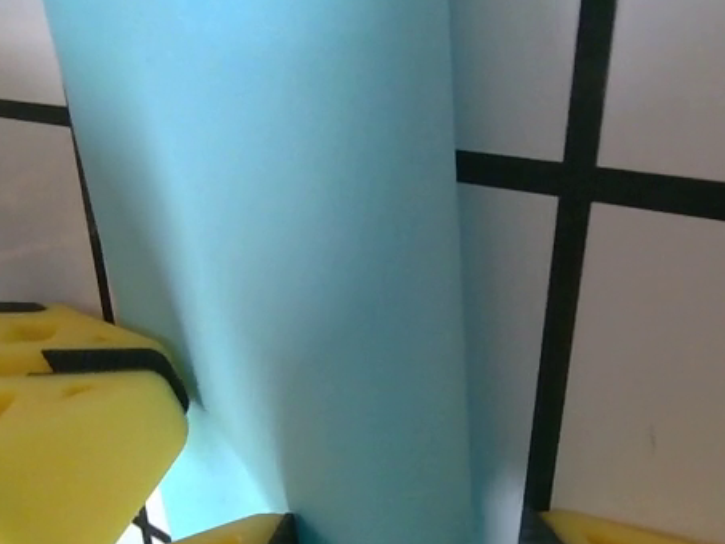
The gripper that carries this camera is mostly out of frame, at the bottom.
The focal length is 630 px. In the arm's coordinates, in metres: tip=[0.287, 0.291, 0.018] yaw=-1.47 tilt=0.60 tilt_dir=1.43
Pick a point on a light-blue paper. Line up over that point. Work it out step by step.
Light-blue paper: pixel (258, 77)
Where the gripper would land: (429, 527)
Offset right in the picture ≈ -0.023 m
Offset up in the picture ≈ 0.066 m
Picture right, in the arm's axes = (cos(yaw), sin(yaw)) = (cos(-1.47), sin(-1.47)) = (0.101, -0.995)
Picture up, in the arm's axes = (-sin(yaw), cos(yaw)) = (0.995, 0.101)
Move = offset right * picture right + offset up * picture up = -0.023 * (0.101, -0.995) + 0.066 * (0.995, 0.101) = (0.063, 0.030) m
Goal = tip + move = (0.287, 0.291) + (0.063, 0.030) = (0.350, 0.321) m
Distance to move = sqrt(0.063^2 + 0.030^2) = 0.070 m
Already lined up (within 0.02 m)? 0.070 >= 0.02, so no
